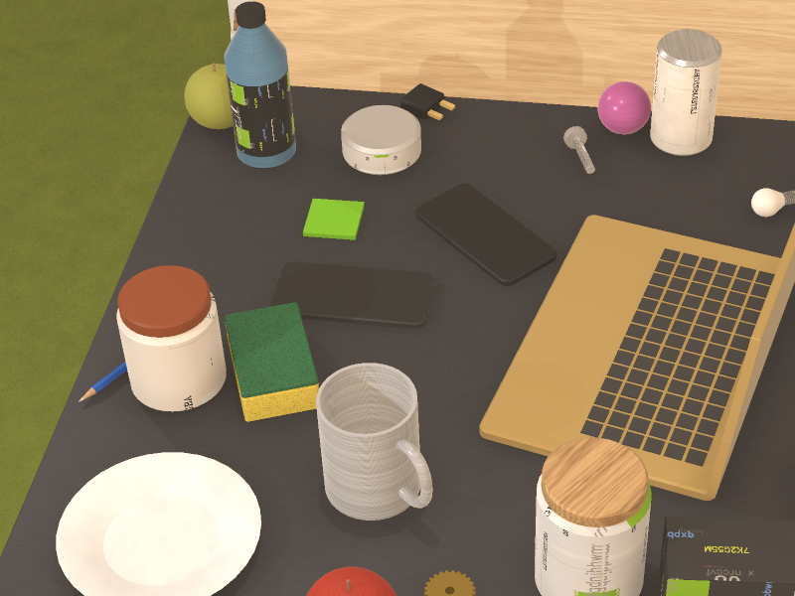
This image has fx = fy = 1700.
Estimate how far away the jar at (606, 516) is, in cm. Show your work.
Real span ≈ 8.7 cm
Edges: (535, 515), (648, 518)
Span in the image = √((648 - 535)² + (518 - 515)²) = 113 px
Distance from the camera = focal length × real span / span in the image = 1700 × 8.7 / 113 = 130.9 cm
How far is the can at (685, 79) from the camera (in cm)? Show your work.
Real span ≈ 13.4 cm
Edges: (678, 155), (691, 29)
Span in the image = √((691 - 678)² + (155 - 29)²) = 127 px
Distance from the camera = focal length × real span / span in the image = 1700 × 13.4 / 127 = 179.4 cm
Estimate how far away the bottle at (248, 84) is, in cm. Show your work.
Real span ≈ 6.4 cm
Edges: (227, 87), (288, 81)
Span in the image = √((288 - 227)² + (87 - 81)²) = 61 px
Distance from the camera = focal length × real span / span in the image = 1700 × 6.4 / 61 = 178.4 cm
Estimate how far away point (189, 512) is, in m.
1.472
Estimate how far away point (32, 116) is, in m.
3.462
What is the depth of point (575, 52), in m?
2.141
